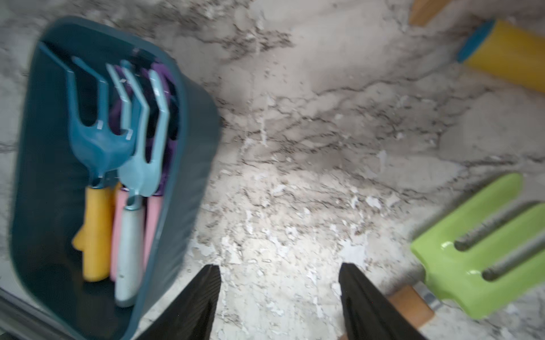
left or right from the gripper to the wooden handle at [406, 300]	right
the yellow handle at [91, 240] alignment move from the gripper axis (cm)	18.3 to the left, 5.7 down
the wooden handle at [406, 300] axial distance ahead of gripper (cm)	2.7
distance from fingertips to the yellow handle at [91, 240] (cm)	20.6
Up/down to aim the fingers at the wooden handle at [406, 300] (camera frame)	down
